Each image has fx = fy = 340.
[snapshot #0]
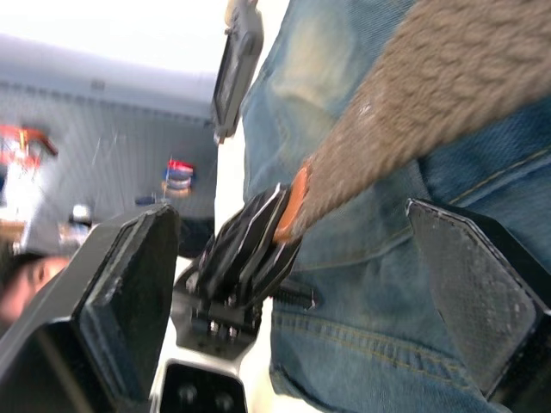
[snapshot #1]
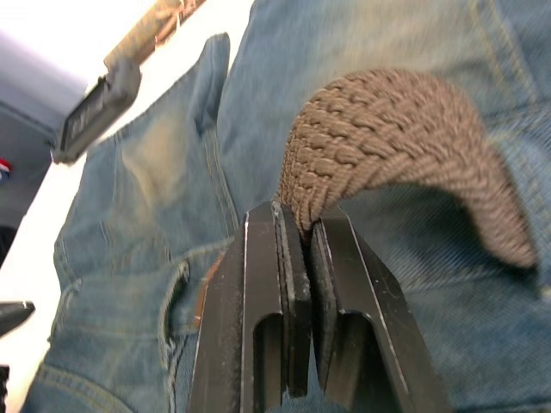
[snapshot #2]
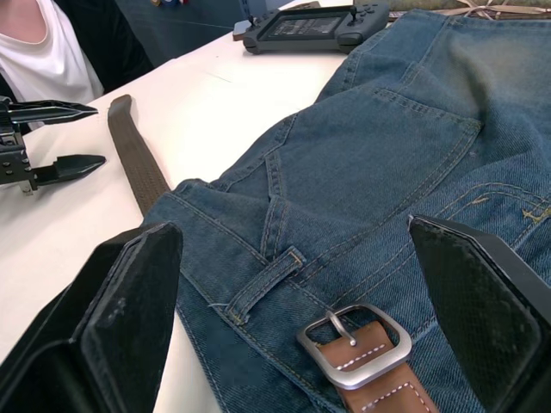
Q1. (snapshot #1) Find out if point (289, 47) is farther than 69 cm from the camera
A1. No.

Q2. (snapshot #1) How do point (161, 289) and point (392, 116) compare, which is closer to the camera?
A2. Point (392, 116).

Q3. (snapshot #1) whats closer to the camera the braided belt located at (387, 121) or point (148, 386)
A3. The braided belt located at (387, 121).

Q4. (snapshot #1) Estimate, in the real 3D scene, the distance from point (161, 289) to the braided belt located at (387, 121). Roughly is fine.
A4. 22 cm.

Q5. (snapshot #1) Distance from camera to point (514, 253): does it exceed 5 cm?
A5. Yes.

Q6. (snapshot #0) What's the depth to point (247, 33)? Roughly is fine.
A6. 45 cm.

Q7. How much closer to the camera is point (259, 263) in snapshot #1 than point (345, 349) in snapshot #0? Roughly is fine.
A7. 13 cm.

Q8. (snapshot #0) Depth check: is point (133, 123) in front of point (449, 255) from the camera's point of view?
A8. No.

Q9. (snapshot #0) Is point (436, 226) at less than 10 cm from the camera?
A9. Yes.

